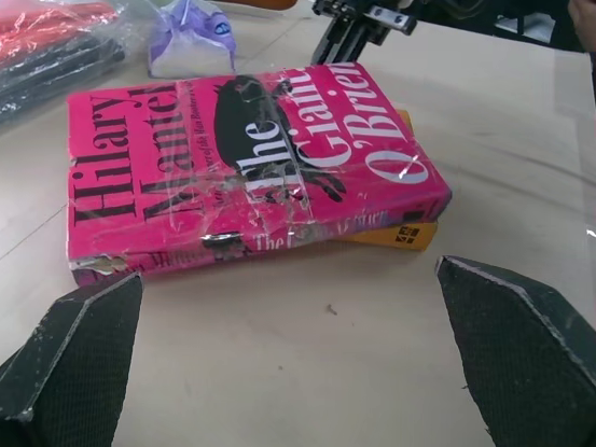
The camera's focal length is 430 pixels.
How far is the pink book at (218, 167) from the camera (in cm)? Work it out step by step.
Physical size ~ 18.9 cm
Opposite edges: (69, 190), (413, 139)
Size in the image = sqrt((413 - 69)**2 + (190 - 139)**2) = 348 px
Distance = focal length * physical size / size in the image = 430 * 18.9 / 348 = 23.4 cm
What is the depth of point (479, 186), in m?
0.305
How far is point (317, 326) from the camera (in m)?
0.212
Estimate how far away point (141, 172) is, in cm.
21.9
